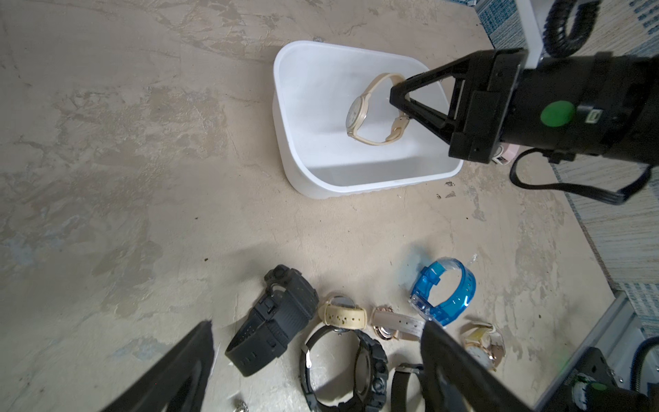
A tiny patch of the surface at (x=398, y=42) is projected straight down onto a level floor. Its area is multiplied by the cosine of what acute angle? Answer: 0 degrees
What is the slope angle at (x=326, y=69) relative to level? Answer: 83 degrees
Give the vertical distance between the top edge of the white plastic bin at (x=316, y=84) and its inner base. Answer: 63 millimeters
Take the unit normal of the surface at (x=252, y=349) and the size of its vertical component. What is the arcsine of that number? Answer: 46 degrees
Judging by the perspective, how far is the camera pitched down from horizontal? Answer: 61 degrees
